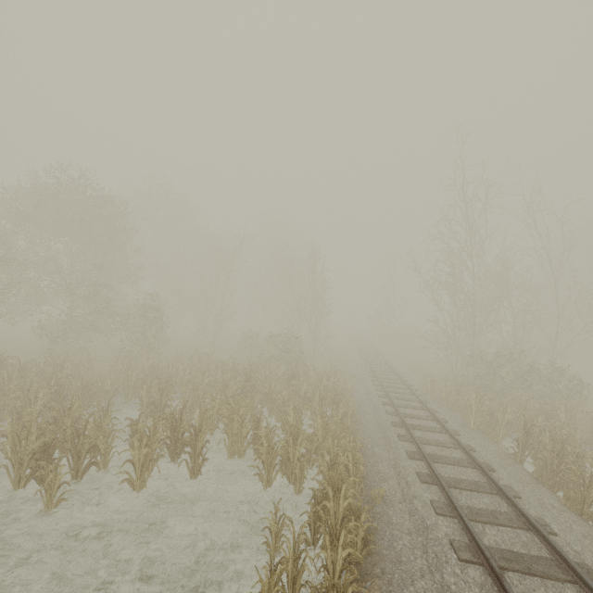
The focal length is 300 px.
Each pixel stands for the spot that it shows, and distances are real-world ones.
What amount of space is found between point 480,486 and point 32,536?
1062cm

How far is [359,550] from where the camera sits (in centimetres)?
597

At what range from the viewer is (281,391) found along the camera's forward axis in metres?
12.6

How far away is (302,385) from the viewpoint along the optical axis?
13820 millimetres

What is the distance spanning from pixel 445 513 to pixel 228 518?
5104 millimetres

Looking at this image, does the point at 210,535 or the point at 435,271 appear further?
the point at 435,271

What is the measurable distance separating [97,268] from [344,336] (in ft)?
109

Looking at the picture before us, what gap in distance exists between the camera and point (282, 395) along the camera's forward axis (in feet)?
41.5

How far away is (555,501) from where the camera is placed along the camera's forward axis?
7.93 metres

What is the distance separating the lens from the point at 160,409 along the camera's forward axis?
11.1m

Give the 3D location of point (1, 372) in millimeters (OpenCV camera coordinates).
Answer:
(-11501, 2943, 11555)

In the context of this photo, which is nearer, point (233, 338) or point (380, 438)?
point (380, 438)

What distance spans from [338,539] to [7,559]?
21.0 feet

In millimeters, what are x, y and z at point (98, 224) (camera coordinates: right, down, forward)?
(-12895, -4681, 19328)

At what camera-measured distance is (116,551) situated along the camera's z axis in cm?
612

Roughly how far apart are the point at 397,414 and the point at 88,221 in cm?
2093

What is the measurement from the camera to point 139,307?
18.1 m

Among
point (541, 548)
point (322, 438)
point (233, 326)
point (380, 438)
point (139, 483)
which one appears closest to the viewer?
point (541, 548)

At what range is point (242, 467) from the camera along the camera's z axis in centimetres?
941

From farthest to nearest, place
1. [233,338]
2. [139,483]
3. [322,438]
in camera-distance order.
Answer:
1. [233,338]
2. [322,438]
3. [139,483]

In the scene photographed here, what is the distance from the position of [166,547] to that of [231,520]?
4.90ft

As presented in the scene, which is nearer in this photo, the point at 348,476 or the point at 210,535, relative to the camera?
the point at 210,535

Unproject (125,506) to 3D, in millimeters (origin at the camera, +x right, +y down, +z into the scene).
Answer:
(-4241, 5206, 7355)
